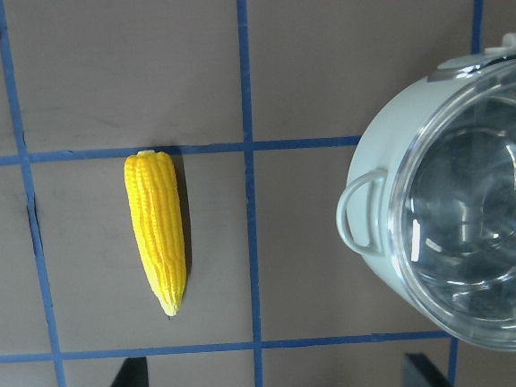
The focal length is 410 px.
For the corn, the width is 0.047 m.
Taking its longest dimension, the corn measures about 0.183 m.
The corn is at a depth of 0.403 m.
